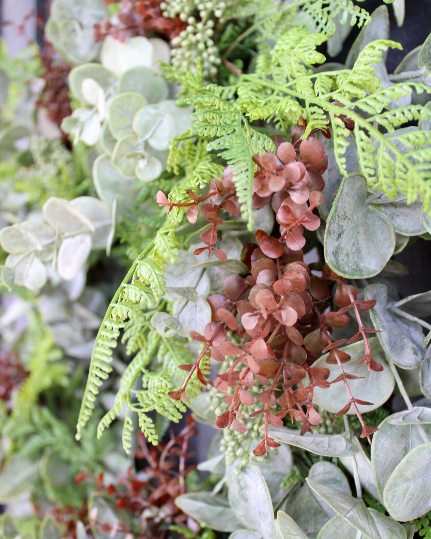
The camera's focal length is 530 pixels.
Input: Ignore everything else; how wide is the round eucalyptus leaf at pixel (x=357, y=233)?
[A] 2 cm [B] 4 cm
Output: B
Input: Please tell me the depth of the round eucalyptus leaf at pixel (x=357, y=233) as seen from the camera.
[A] 48 cm [B] 32 cm [C] 72 cm
Output: B
Input: Camera-to-burgundy eucalyptus sprig at pixel (x=275, y=298) range?
[A] 64 cm [B] 32 cm
Output: B
Input: What is the maximum extent of the burgundy eucalyptus sprig at pixel (x=275, y=298)?
[A] 65 cm [B] 34 cm [C] 9 cm [D] 18 cm
Output: D
Input: How long is the round eucalyptus leaf at pixel (x=357, y=233), measured along its longest visible side?
[A] 9 cm [B] 6 cm
Output: B
